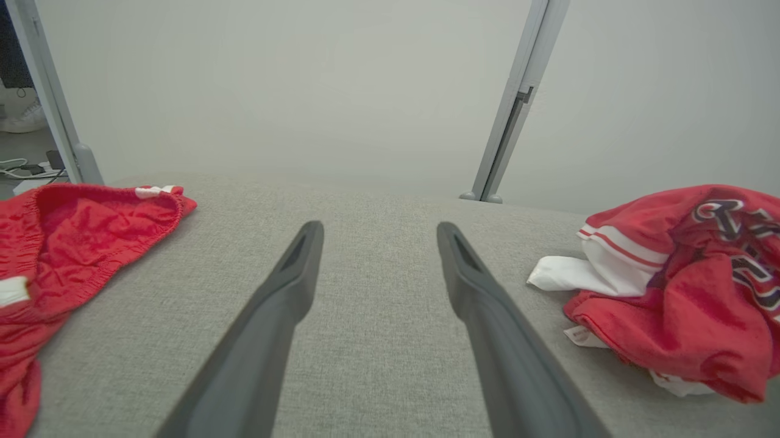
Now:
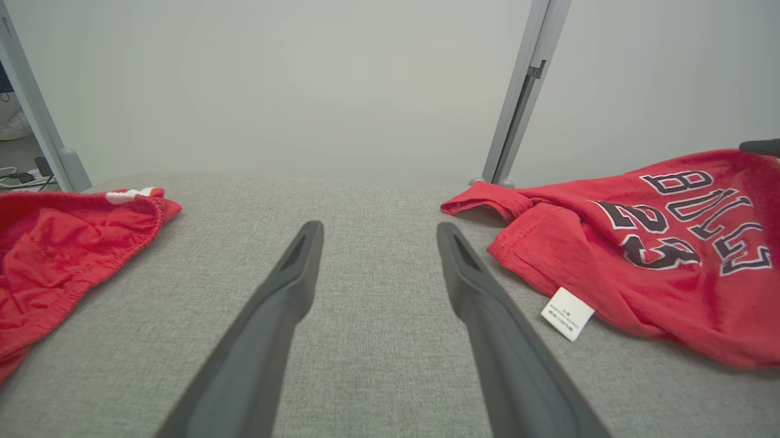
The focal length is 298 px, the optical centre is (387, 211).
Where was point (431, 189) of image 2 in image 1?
[419, 199]
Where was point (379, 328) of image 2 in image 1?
[362, 312]
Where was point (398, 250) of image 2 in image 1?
[384, 250]
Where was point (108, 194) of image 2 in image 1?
[137, 190]
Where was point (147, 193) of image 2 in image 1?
[169, 190]
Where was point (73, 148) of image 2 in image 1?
[88, 144]
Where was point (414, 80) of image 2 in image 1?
[411, 99]
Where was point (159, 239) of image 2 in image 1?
[177, 231]
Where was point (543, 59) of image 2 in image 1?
[531, 86]
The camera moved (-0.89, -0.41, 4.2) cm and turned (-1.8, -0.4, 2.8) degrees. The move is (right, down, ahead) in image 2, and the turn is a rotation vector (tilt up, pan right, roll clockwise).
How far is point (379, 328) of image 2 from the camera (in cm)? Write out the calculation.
Match in image 1: (362, 312)
Lens distortion: small
With the camera's turn undone = (362, 312) rotated by (1.8, 0.4, -2.8) degrees = (369, 303)
Shift in y = 303 - 328 = -25 px
Pixels from centre = 303 - 211 = 92 px
Depth = (focal length * move down - pixels from centre * move ahead) / shift = (298 * (-0.41) - 92 * 4.2) / (-25) = (-122.18 - 386.4) / (-25) = -508.58 / (-25) = 20.3 cm
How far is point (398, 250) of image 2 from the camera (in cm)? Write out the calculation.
Match in image 1: (384, 250)
Lens distortion: small
With the camera's turn undone = (384, 250) rotated by (1.8, 0.4, -2.8) degrees = (388, 241)
Shift in x = 388 - 398 = -10 px
Pixels from centre = 388 - 387 = 1 px
Depth = (focal length * move right - pixels from centre * move ahead) / shift = (298 * (-0.89) - 1 * 4.2) / (-10) = (-265.22 - 4.2) / (-10) = -269.42 / (-10) = 26.9 cm
